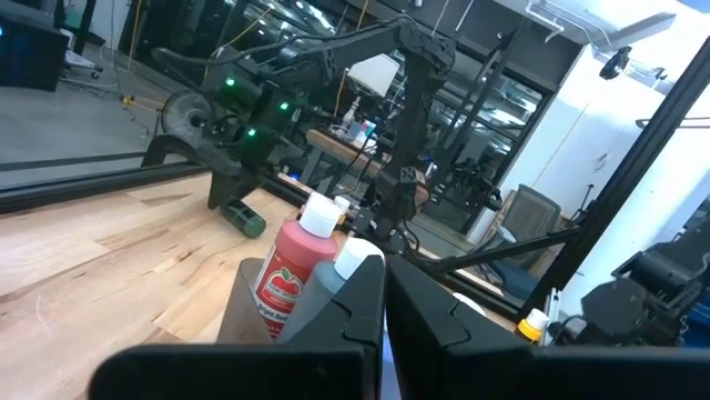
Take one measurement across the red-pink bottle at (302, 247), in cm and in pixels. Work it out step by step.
Physical size ≈ 9.6 cm
Edges: (259, 309), (334, 204)
Size in the image = √((334 − 259)² + (309 − 204)²) = 129 px
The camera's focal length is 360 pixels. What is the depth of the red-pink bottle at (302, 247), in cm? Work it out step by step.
Depth = focal length × physical size / size in the image = 360 × 9.6 / 129 = 26.8 cm
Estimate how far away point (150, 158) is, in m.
0.665
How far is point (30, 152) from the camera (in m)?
2.027
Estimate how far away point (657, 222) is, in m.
3.054
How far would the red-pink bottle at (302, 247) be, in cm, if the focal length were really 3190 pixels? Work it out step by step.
Depth = focal length × physical size / size in the image = 3190 × 9.6 / 129 = 237.4 cm
